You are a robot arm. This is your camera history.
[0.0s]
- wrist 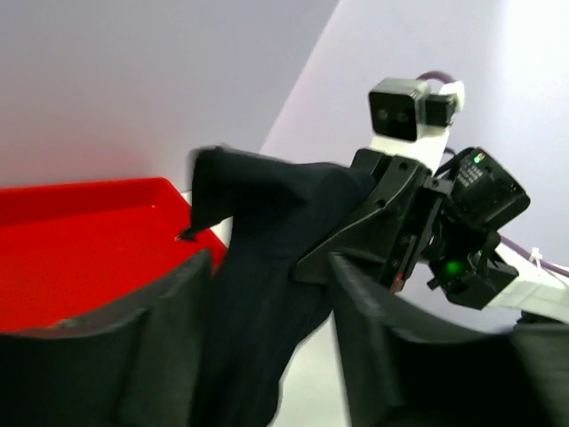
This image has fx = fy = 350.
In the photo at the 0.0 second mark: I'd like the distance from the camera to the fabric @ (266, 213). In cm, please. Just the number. 21.4
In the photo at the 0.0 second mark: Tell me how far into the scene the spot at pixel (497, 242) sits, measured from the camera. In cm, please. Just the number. 32.5
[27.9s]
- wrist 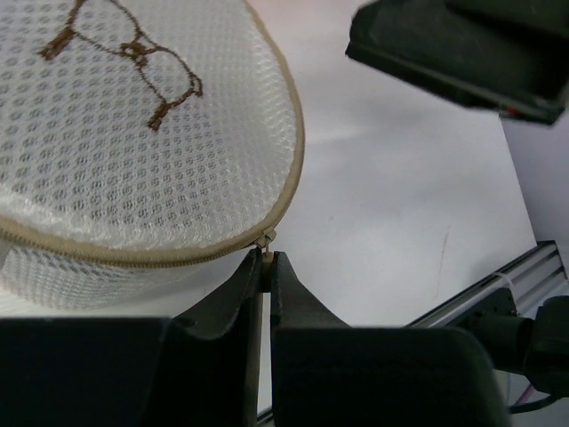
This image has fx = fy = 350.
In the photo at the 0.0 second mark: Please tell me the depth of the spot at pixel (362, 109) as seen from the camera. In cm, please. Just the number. 88.7
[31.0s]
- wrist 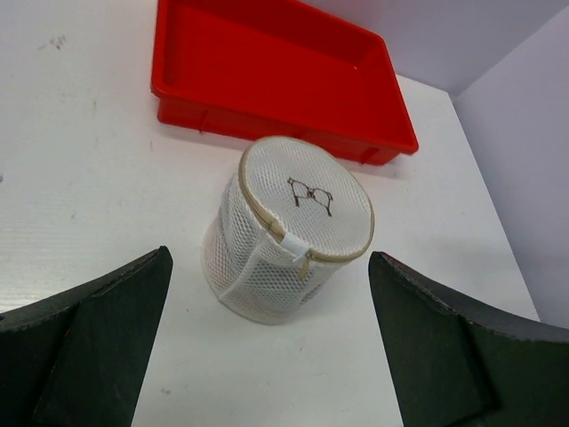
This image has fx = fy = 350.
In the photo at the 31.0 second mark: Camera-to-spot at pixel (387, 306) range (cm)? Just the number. 12.5
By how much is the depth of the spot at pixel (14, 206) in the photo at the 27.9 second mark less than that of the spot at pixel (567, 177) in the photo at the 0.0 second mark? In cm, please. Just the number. 55.5
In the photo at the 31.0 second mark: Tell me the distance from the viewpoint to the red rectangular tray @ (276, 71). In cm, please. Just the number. 63.0
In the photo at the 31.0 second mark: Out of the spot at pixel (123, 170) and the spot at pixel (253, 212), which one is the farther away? spot at pixel (123, 170)
